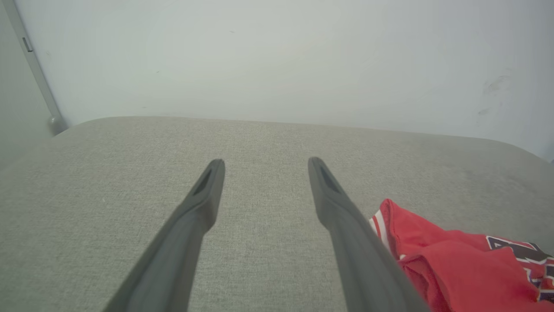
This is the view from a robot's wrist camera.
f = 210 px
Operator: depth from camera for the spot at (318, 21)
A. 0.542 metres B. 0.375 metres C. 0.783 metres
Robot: A
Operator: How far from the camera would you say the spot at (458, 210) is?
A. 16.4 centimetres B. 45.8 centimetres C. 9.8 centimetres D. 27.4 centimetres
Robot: D
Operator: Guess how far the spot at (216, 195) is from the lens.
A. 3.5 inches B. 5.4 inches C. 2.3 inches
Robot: A
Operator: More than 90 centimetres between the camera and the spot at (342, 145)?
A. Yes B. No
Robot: B
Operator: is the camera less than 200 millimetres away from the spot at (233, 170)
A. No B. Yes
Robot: A
